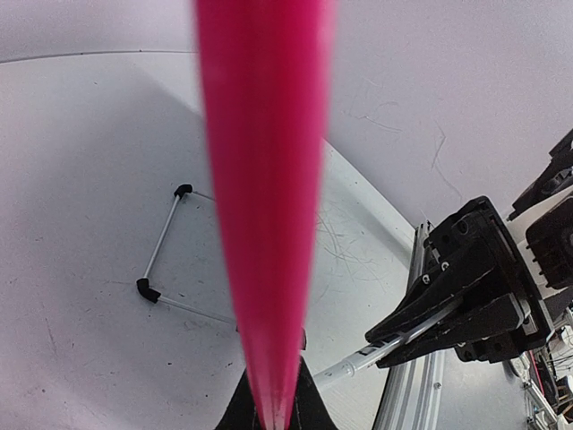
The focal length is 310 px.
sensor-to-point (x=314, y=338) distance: 32cm
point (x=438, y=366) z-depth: 39cm
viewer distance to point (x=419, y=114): 66cm
